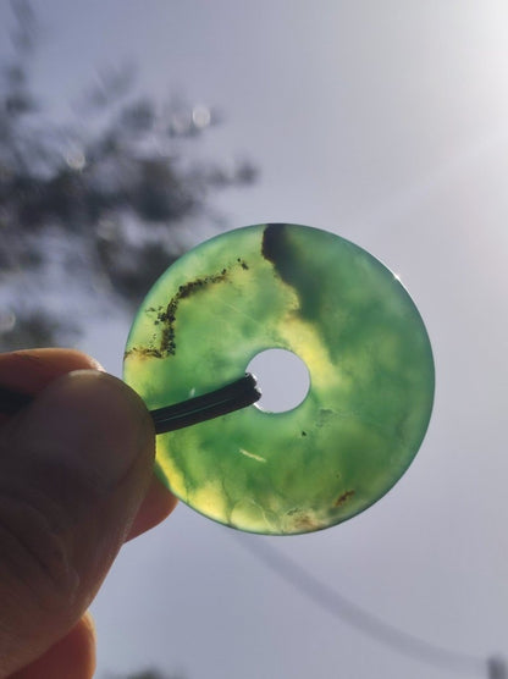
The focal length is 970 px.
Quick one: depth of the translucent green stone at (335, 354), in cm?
13.0 centimetres
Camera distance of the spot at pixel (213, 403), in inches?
5.0 inches
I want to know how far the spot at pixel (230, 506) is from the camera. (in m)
0.133 metres
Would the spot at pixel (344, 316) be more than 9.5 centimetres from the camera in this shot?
Yes
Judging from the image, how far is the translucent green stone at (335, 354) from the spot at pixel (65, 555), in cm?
4.5 centimetres
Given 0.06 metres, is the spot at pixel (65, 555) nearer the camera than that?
No
